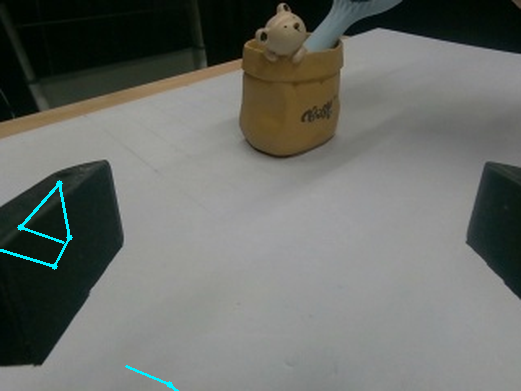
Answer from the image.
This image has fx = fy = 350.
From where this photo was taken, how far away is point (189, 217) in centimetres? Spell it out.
Twenty-three centimetres
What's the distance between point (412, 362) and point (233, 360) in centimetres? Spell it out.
Seven centimetres
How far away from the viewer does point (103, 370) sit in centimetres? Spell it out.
Fifteen centimetres
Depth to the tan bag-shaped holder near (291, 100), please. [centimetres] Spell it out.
Twenty-five centimetres
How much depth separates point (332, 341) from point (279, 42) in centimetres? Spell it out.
Seven centimetres
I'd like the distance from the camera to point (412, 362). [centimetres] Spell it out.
Fourteen centimetres
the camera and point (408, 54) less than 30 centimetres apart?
No
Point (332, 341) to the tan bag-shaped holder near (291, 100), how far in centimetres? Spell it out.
Seventeen centimetres
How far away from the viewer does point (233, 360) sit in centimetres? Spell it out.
Fifteen centimetres
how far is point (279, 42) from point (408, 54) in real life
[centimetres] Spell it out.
Thirty-five centimetres
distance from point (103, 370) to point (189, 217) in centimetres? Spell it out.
Ten centimetres
